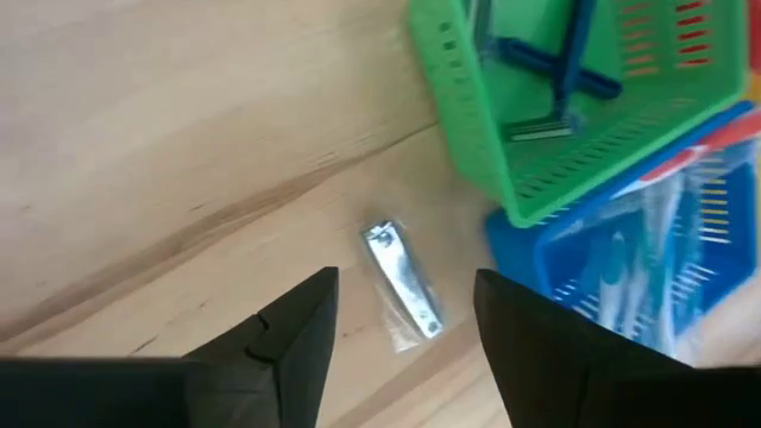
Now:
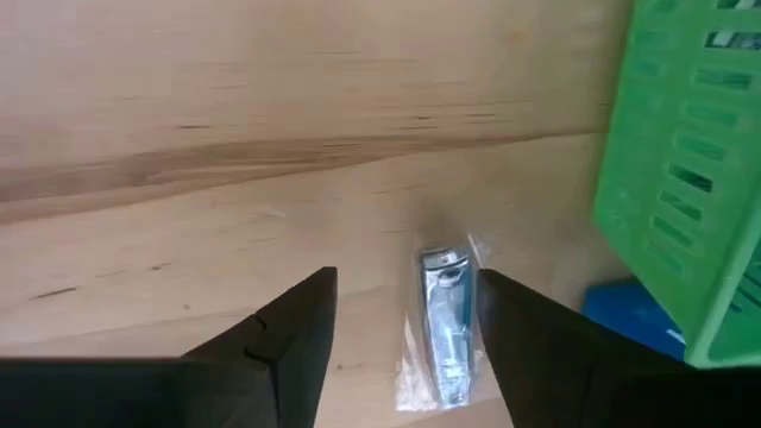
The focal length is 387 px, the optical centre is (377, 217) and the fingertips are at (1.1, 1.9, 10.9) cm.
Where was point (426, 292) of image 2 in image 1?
[377, 256]
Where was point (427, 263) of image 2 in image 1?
[367, 235]
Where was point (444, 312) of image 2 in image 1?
[393, 265]
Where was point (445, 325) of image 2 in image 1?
[398, 274]
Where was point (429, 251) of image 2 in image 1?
[366, 228]
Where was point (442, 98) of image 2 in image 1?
[336, 138]
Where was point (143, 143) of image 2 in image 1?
[173, 226]
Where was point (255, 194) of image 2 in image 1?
[249, 233]
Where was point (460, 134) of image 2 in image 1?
[357, 154]
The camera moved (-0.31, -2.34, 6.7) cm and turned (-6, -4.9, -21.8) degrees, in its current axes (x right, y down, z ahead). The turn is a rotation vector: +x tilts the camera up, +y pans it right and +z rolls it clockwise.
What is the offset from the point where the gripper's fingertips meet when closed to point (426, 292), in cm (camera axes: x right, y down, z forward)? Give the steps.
Same point in image 1: (377, 256)
Lens distortion: small
Without the rotation = (377, 256) rotated by (6, 4.9, 21.8) degrees = (402, 220)
Disparity in y = 220 − 292 = -72 px
Pixels from centre = 220 − 217 = 3 px
Depth = (focal length × move down − pixels from centre × move ahead) / disparity = (387 × (-2.34) − 3 × 6.7) / (-72) = (-905.58 − 20.1) / (-72) = -925.68 / (-72) = 12.9 cm
Right of the camera = (x − centre x) × depth / focal length = (426 − 377) × 12.9 / 387 = 1.6 cm
Down from the camera = (y − centre y) × depth / focal length = (292 − 217) × 12.9 / 387 = 2.5 cm
Offset = (right, down, depth) − fingertips = (1.6, 2.5, 12.9) − (1.1, 1.9, 10.9) = (0.5, 0.6, 2.0) cm
Is that point where the fingertips would close? no
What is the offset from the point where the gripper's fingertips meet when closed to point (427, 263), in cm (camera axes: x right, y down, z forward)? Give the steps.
Same point in image 1: (367, 235)
Lens distortion: small
Without the rotation = (367, 235) rotated by (6, 4.9, 21.8) degrees = (401, 197)
Disparity in y = 197 − 263 = -66 px
Pixels from centre = 197 − 217 = -20 px
Depth = (focal length × move down − pixels from centre × move ahead) / disparity = (387 × (-2.34) − (-20) × 6.7) / (-66) = (-905.58 − (-134)) / (-66) = -771.58 / (-66) = 11.7 cm
Right of the camera = (x − centre x) × depth / focal length = (427 − 377) × 11.7 / 387 = 1.5 cm
Down from the camera = (y − centre y) × depth / focal length = (263 − 217) × 11.7 / 387 = 1.4 cm
Offset = (right, down, depth) − fingertips = (1.5, 1.4, 11.7) − (1.1, 1.9, 10.9) = (0.4, -0.5, 0.8) cm
Is that point where the fingertips would close? maybe
